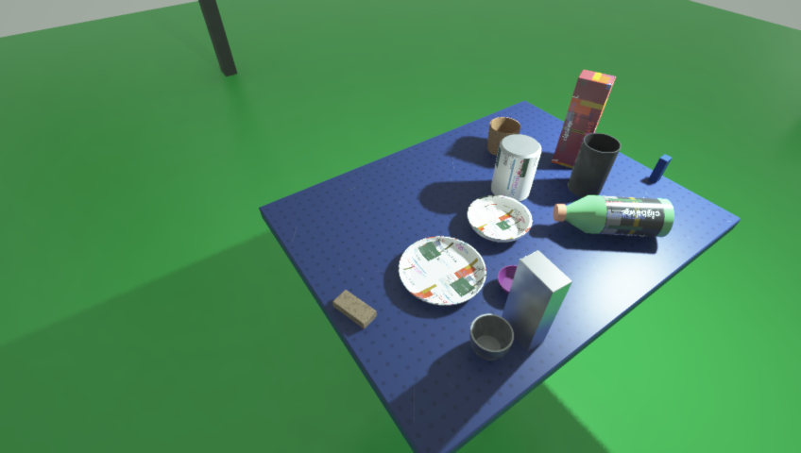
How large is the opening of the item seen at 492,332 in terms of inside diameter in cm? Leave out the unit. 5.2
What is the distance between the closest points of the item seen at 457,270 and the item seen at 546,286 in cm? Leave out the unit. 4.9
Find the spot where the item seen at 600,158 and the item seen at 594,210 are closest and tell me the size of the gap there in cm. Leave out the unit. 4.9
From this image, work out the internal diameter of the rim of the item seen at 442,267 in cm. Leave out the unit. 13.5
